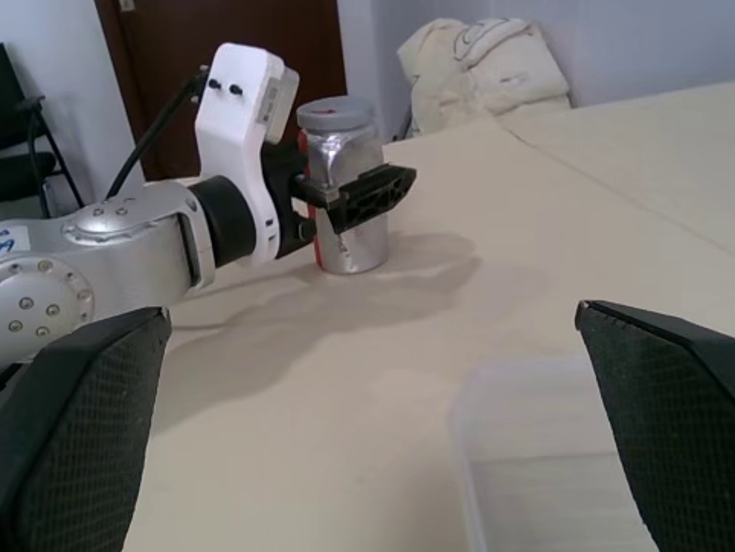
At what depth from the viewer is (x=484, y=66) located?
1.092 metres

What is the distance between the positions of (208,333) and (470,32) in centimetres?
98.9

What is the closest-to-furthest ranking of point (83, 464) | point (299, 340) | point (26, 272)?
point (83, 464)
point (26, 272)
point (299, 340)

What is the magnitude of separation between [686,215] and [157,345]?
49.9 cm

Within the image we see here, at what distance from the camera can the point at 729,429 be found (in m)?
0.068

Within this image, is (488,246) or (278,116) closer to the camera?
(278,116)

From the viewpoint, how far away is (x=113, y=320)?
0.089 m

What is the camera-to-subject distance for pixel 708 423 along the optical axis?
0.234ft

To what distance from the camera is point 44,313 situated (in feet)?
0.887

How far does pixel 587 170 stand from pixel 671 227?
14.6 centimetres

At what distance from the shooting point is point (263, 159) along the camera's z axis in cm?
35.1

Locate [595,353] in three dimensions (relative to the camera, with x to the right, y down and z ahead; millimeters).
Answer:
(37, 13, 101)

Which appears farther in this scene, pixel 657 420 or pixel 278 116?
pixel 278 116

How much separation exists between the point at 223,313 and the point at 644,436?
35.3 centimetres

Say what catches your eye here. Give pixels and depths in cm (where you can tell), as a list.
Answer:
- desk [356,423]
- upright jar [351,148]: 38.8 cm
- clear box [571,514]

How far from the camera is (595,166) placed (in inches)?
24.09

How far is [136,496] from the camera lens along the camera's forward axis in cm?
8.3

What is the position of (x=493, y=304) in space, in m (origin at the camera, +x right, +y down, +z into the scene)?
(0.081, 0.018, 0.401)
